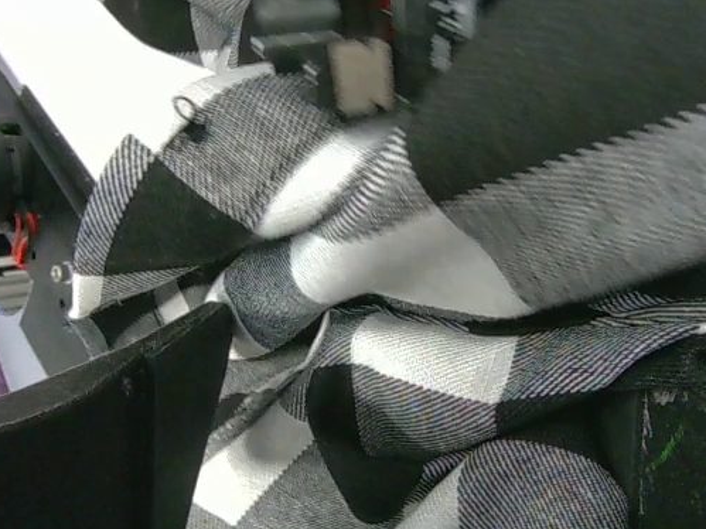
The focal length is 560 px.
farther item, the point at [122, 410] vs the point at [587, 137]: the point at [122, 410]
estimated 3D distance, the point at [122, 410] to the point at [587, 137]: 8.5 cm
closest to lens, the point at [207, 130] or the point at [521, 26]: the point at [521, 26]
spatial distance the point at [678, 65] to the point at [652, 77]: 0.3 cm
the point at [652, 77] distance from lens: 6.7 cm
